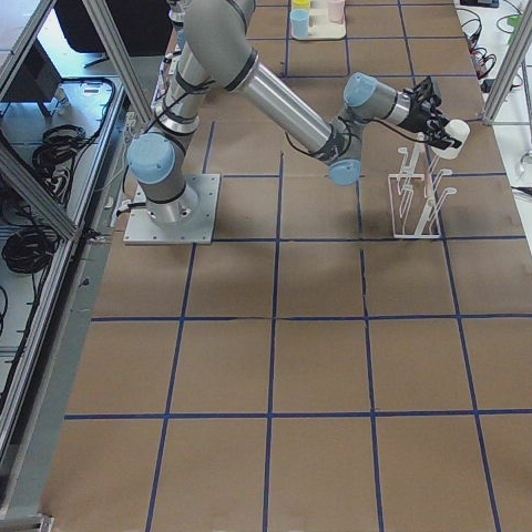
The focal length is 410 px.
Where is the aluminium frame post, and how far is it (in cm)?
(530, 22), 110.0 cm
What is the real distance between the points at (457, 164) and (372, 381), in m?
0.753
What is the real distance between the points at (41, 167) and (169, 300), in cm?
157.2
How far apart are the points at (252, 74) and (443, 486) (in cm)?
92.8
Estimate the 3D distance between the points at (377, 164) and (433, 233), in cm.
30.2
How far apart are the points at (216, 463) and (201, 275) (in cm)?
47.4
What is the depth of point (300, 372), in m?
0.994
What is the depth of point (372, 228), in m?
1.194
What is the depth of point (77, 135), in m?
2.291
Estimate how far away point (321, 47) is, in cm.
163.0
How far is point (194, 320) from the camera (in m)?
1.059
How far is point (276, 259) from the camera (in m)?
1.148
